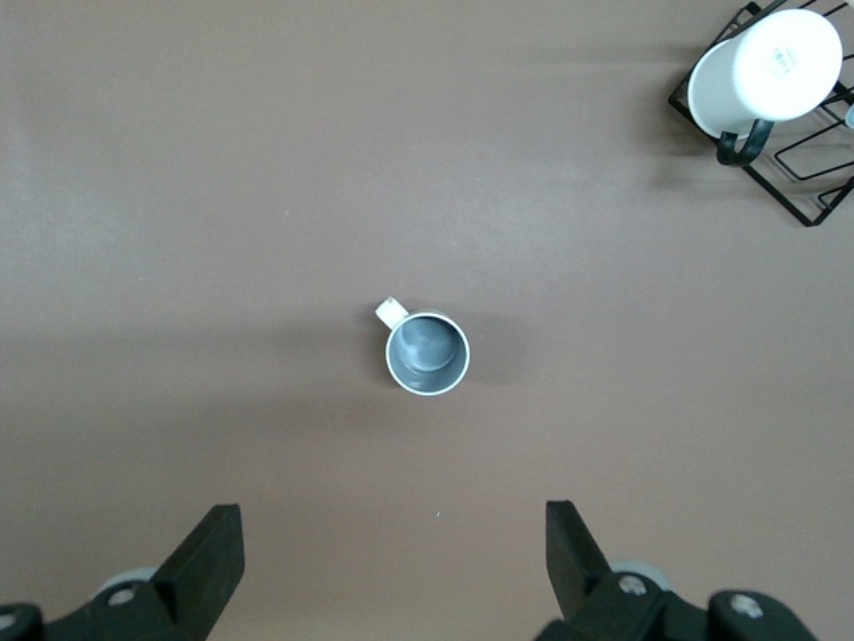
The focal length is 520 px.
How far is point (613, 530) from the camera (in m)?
0.639
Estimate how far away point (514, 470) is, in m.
0.629
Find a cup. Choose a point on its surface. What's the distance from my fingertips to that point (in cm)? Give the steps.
Where the fingertips would meet: pixel (396, 510), depth ≈ 16.4 cm
Cup: pixel (766, 76), depth ≈ 43.6 cm
Ahead = object depth - fingertip depth = 43.6 - 16.4 = 27.2 cm
Right of the fingertips ≈ 29.8 cm
Down from the fingertips ≈ -26.9 cm
Straight-line distance = √(ahead² + right² + down²) = √(27.2² + 29.8² + (-26.9)²) = 48.5 cm
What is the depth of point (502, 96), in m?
0.582
